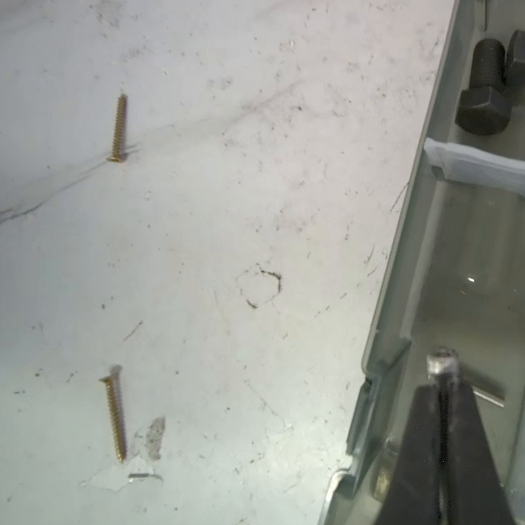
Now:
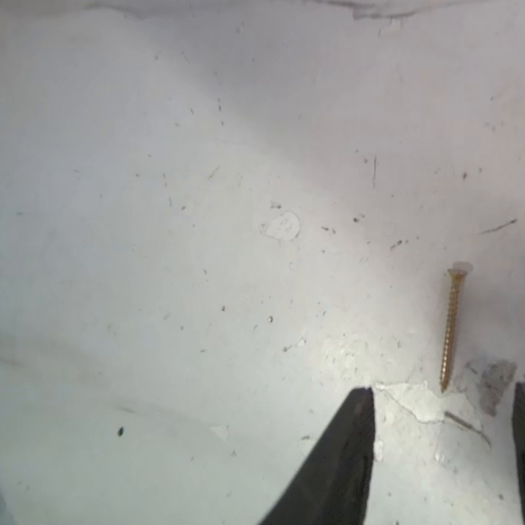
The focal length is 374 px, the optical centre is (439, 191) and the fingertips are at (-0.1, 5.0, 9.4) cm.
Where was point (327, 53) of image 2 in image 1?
out of view
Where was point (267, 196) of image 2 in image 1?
out of view
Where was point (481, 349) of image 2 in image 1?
[141, 419]
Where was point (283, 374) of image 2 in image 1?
[13, 518]
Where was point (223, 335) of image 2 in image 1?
out of view
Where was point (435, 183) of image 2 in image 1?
[85, 321]
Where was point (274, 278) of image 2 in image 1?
out of view
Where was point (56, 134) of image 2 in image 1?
out of view
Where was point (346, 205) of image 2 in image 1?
[28, 367]
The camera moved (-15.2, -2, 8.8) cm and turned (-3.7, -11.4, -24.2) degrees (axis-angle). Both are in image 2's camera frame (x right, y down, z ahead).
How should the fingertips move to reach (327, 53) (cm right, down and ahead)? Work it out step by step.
Match in image 1: out of view, so can't triangulate
Depth ≈ 17.0 cm
Right of the camera ≈ -5.1 cm
Down from the camera ≈ -5.9 cm
From the fingertips = (right, down, depth) − fingertips = (-5.1, -5.9, 17.0) − (-0.1, 5.0, 9.4) = (-5.0, -10.9, 7.6) cm
Between the fingers? no
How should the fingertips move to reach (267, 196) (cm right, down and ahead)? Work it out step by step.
Match in image 1: out of view, so can't triangulate
Depth ≈ 16.4 cm
Right of the camera = (x − centre x) × depth / focal length = (267 − 439) × 16.4 / 374 = -7.5 cm
Down from the camera = (y − centre y) × depth / focal length = (196 − 191) × 16.4 / 374 = 0.2 cm
From the fingertips = (right, down, depth) − fingertips = (-7.5, 0.2, 16.4) − (-0.1, 5.0, 9.4) = (-7.4, -4.8, 7.0) cm
Between the fingers? no
